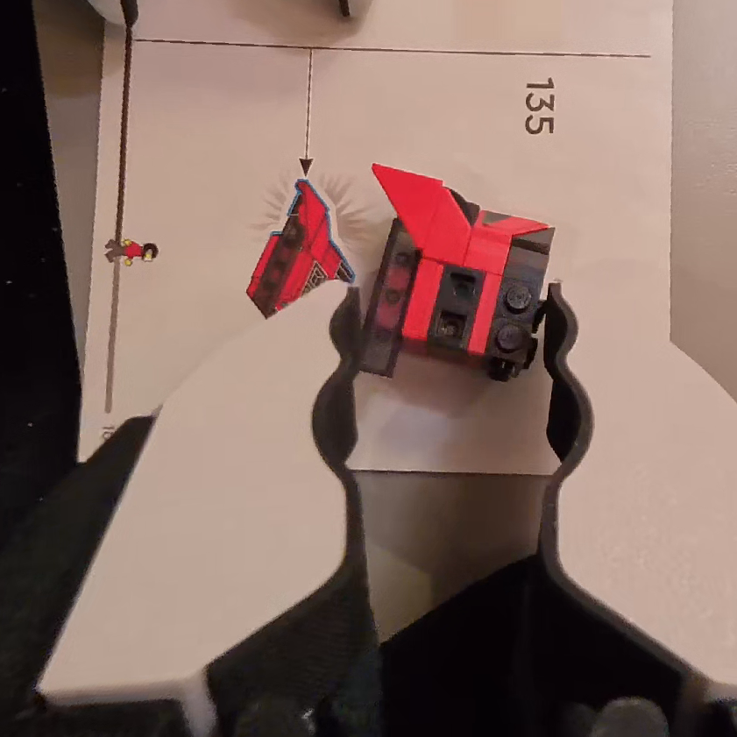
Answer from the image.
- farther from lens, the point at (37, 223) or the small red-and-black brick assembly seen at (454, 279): point at (37, 223)
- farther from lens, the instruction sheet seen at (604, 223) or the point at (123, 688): instruction sheet seen at (604, 223)
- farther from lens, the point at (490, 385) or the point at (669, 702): point at (490, 385)
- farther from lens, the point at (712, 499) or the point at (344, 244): point at (344, 244)
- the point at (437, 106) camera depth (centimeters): 15.4
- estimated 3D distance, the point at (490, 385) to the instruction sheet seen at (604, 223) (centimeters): 4.4
